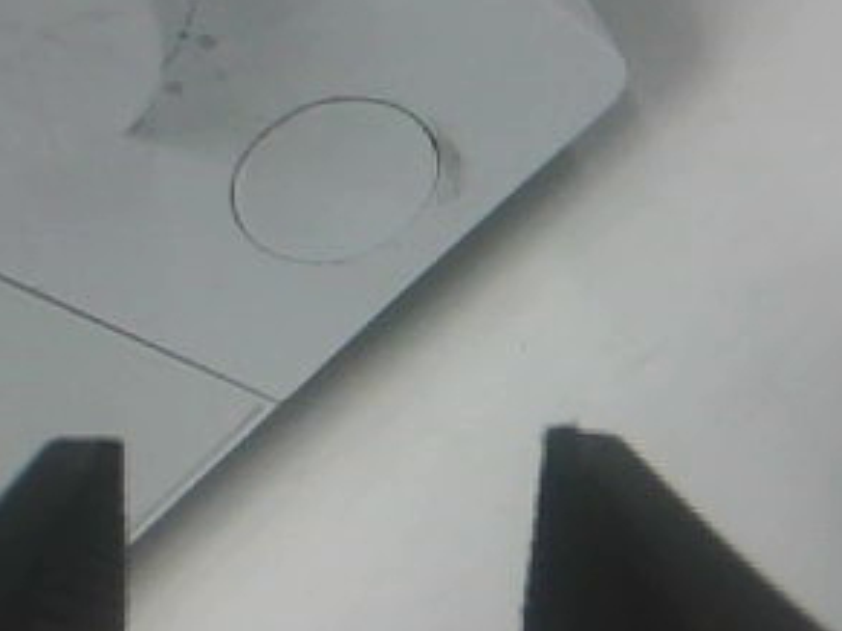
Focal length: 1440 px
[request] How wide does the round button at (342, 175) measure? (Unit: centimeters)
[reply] 3.4
